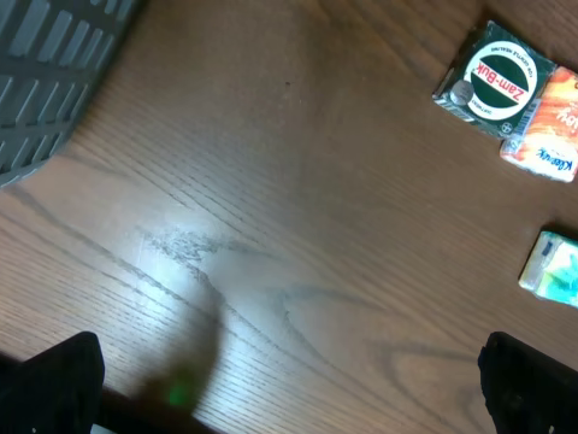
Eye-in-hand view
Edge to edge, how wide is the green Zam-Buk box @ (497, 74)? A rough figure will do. It's about 7 centimeters across.
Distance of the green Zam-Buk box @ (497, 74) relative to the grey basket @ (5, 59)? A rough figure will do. approx 30 centimeters
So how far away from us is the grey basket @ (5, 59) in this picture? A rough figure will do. Roughly 17 centimeters from the viewpoint.
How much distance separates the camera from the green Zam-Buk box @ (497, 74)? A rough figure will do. The green Zam-Buk box @ (497, 74) sits about 29 centimeters away.
